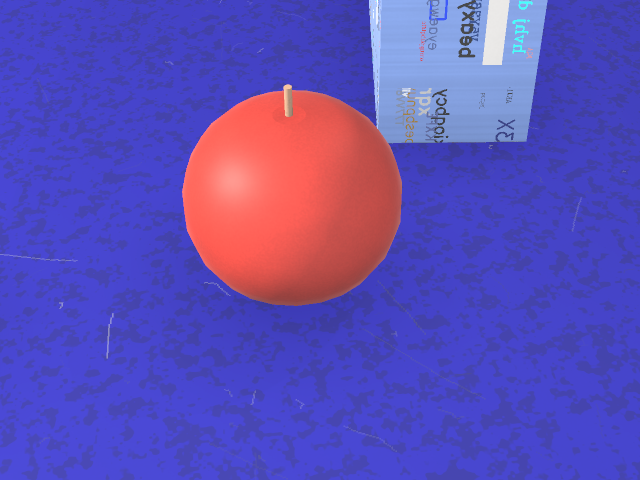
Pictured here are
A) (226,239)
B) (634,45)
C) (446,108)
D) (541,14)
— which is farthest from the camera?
(634,45)

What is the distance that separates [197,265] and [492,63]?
0.450 ft

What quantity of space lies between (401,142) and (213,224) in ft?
0.42

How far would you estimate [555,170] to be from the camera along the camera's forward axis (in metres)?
0.39

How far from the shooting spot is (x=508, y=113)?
39.7cm

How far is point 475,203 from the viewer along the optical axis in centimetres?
37.9

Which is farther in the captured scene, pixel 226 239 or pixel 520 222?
pixel 520 222

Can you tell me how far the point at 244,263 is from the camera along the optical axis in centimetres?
30.5

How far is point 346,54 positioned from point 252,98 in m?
0.15

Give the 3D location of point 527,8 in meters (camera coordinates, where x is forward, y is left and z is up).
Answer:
(0.366, -0.077, 0.085)

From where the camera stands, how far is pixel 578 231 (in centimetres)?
36.6

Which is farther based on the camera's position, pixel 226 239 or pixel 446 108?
pixel 446 108

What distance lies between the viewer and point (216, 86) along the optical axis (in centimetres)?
44.2

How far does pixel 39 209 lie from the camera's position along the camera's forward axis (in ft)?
1.25

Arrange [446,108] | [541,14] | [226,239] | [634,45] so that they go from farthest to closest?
1. [634,45]
2. [446,108]
3. [541,14]
4. [226,239]

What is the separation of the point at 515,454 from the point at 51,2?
1.113 ft

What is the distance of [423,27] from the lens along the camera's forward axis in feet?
1.22

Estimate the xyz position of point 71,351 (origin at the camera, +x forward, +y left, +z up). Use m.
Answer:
(0.326, 0.082, -0.037)

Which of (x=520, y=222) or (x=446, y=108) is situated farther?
(x=446, y=108)

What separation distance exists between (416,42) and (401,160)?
4.9 cm

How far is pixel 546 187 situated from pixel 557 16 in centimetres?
13.5

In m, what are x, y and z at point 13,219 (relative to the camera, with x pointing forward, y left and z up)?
(0.377, 0.116, 0.008)

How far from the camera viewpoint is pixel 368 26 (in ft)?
1.57
